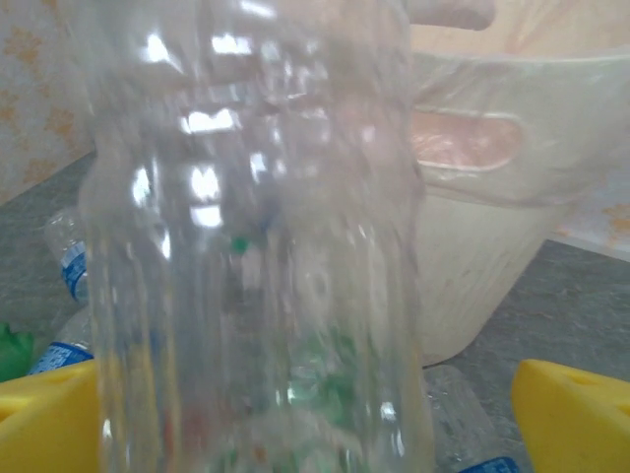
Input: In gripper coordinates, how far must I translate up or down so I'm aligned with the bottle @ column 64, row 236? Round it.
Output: down 5 inches
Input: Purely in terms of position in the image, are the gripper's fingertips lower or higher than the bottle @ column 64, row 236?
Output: lower
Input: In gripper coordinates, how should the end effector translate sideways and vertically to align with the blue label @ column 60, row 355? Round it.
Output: left 9 inches, down 6 inches
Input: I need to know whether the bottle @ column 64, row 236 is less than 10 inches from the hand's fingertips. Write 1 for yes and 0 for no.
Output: 0
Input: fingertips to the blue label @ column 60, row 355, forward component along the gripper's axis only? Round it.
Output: 7 inches
